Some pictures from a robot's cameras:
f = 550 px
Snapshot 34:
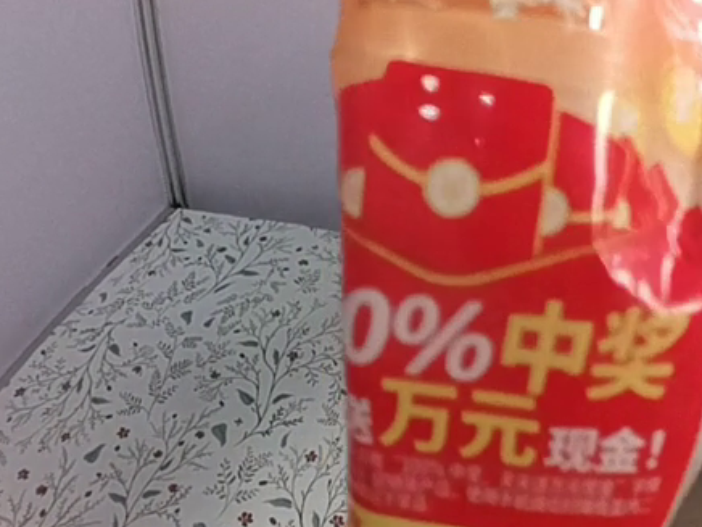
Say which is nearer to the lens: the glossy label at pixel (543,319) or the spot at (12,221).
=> The glossy label at pixel (543,319).
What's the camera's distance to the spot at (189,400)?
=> About 657 millimetres.
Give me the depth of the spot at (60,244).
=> About 802 millimetres.
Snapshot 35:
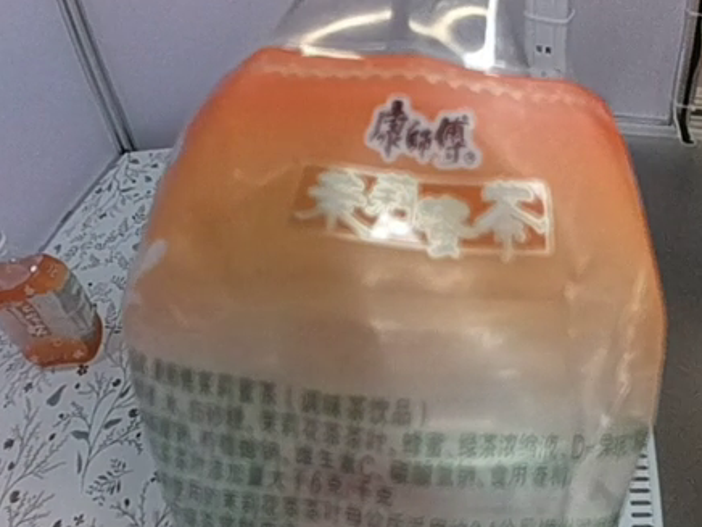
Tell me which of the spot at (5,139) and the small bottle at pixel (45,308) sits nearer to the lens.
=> The small bottle at pixel (45,308).
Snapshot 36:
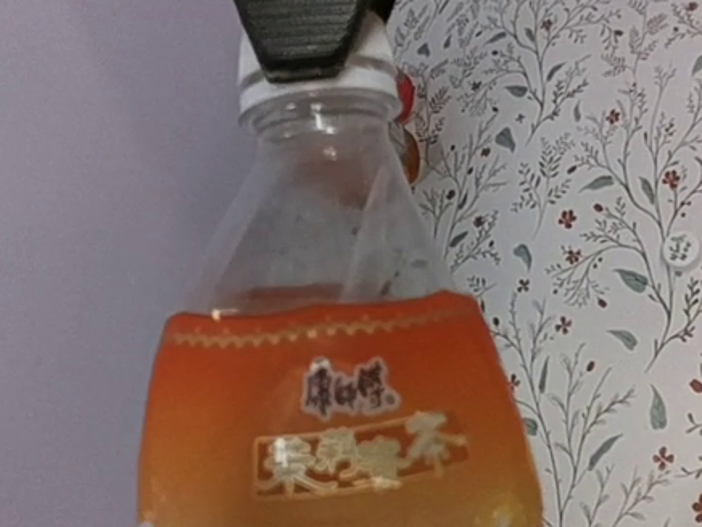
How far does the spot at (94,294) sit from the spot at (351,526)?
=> About 632 millimetres.
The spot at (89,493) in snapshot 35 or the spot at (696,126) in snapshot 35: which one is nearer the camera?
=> The spot at (89,493) in snapshot 35.
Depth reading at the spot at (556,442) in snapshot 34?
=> About 45 millimetres.
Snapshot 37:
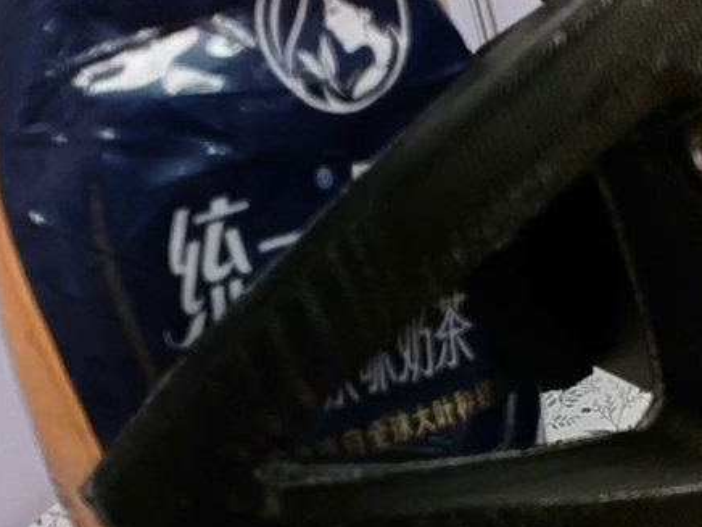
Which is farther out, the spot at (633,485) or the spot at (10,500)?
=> The spot at (10,500).
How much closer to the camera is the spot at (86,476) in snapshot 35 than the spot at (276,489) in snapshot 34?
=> 74 millimetres.
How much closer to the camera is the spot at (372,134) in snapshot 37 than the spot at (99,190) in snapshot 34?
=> 803 millimetres.
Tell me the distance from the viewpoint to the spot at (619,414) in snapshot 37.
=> About 446 millimetres.
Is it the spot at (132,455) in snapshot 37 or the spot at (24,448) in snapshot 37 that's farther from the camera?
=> The spot at (24,448) in snapshot 37.
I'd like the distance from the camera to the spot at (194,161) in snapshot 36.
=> About 708 millimetres.
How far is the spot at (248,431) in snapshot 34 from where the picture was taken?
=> About 618 millimetres.
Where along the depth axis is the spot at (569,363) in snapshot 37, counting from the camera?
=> About 97 millimetres.
